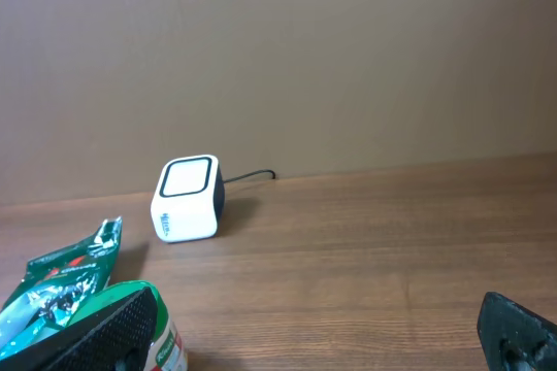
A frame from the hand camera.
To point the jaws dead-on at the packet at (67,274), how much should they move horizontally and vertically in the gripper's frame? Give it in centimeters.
left: 28.5, then down: 17.8
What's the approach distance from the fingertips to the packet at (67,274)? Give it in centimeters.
22.5
